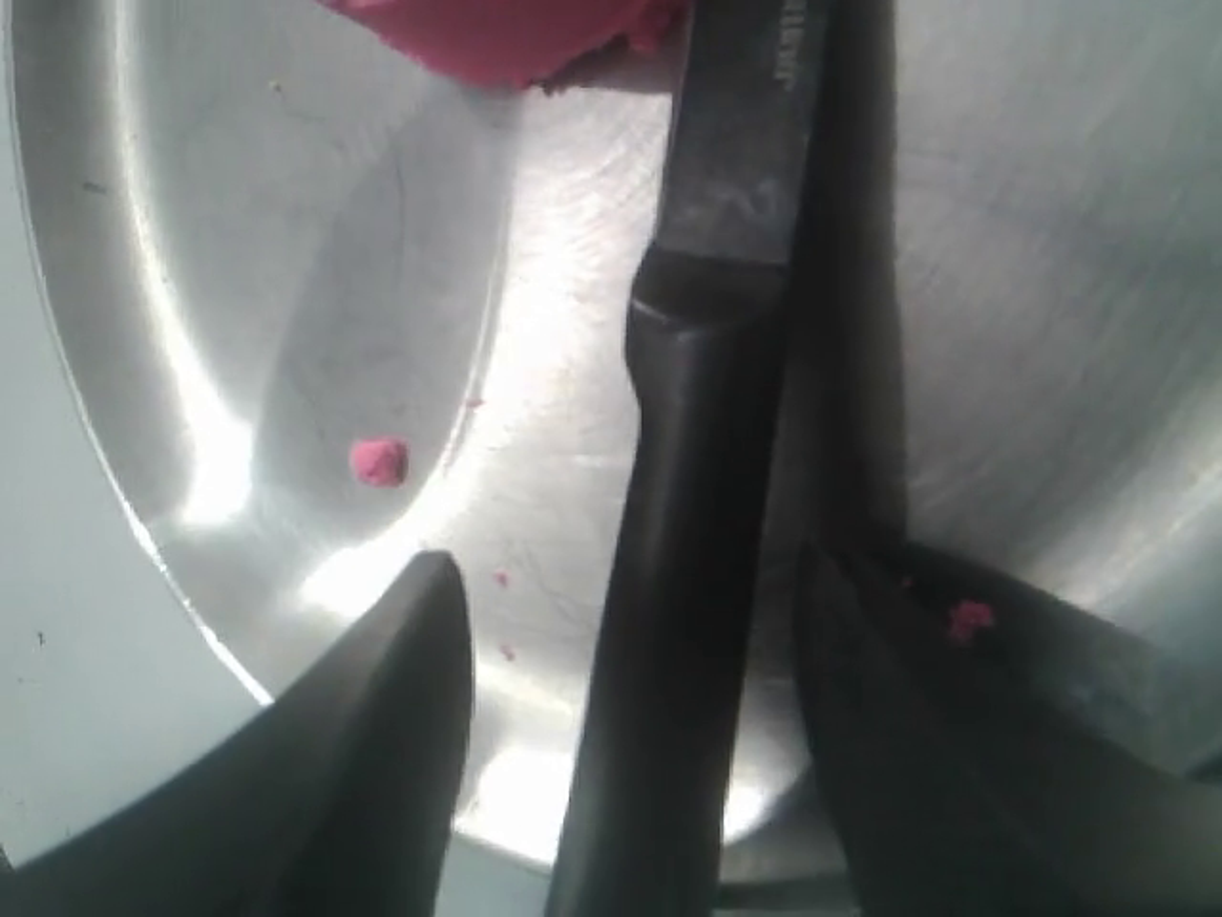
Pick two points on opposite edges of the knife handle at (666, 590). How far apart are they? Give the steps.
Actual size: about 1.6 cm
Edges: (610, 583), (751, 602)
Size in pixels = sqrt((751 - 610)^2 + (602 - 583)^2) = 142 px
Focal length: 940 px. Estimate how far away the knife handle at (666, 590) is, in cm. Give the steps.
Depth = focal length * actual size / size in pixels = 940 * 1.6 / 142 = 10.6 cm
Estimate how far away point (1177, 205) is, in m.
0.10
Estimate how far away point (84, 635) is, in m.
0.21
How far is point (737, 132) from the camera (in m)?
0.11
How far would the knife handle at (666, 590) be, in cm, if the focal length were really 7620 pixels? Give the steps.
Depth = focal length * actual size / size in pixels = 7620 * 1.6 / 142 = 85.9 cm
